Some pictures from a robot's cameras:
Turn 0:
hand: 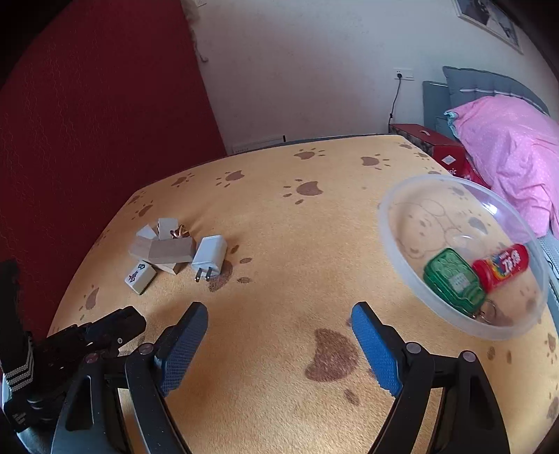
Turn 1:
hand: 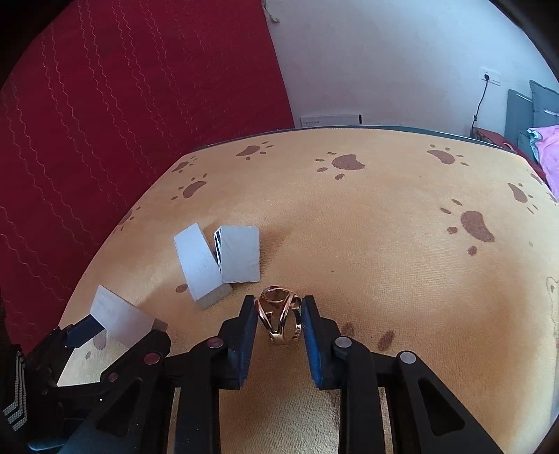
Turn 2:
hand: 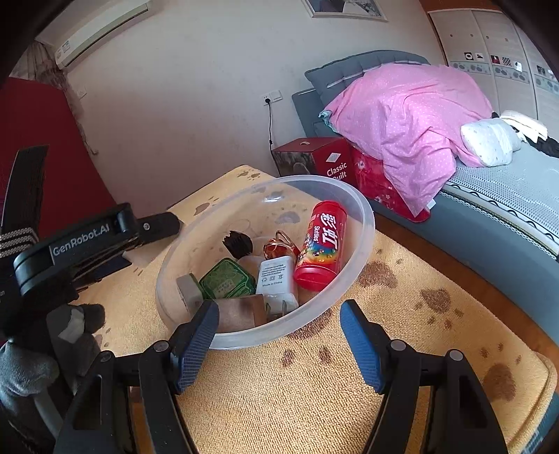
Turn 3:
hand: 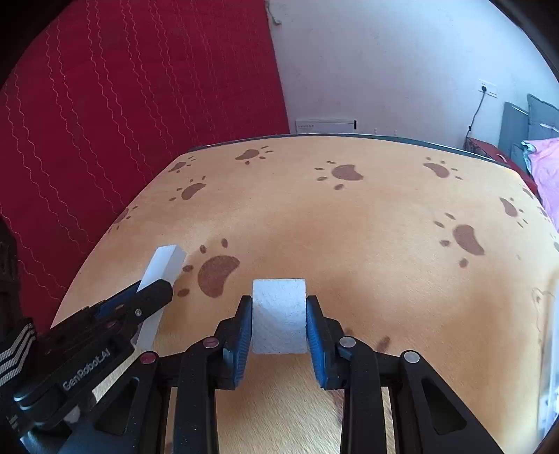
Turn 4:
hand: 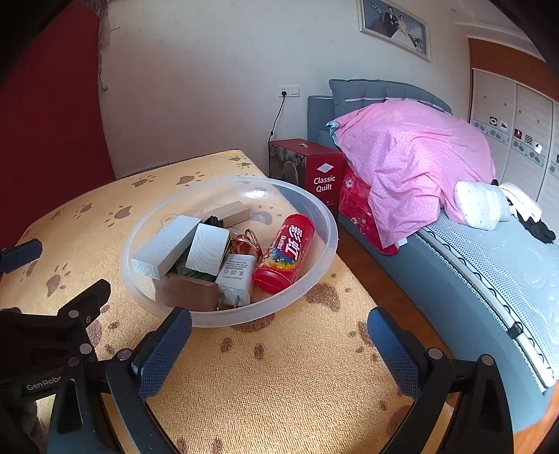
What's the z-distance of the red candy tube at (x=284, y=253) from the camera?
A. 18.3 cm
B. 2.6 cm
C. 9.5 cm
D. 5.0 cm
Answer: A
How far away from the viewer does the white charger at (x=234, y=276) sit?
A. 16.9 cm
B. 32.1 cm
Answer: A
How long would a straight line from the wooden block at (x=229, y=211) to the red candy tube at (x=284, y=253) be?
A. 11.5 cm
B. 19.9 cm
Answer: A
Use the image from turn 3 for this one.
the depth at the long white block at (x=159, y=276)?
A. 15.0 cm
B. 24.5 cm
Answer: A
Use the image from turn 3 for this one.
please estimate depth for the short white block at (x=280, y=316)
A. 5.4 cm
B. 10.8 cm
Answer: B
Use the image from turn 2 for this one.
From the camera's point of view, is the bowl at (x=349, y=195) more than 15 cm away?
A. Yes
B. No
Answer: A
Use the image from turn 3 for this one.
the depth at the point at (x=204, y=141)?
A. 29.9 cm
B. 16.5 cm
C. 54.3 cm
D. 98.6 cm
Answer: C
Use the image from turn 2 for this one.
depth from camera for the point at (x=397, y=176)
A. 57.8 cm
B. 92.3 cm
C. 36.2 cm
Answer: B
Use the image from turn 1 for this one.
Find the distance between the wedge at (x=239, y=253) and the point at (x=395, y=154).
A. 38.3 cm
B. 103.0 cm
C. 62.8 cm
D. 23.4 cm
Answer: D
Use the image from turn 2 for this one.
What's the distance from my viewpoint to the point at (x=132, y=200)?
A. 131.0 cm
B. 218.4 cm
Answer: A
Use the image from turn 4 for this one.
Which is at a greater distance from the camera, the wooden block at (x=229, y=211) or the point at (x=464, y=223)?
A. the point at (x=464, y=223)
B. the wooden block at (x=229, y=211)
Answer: A
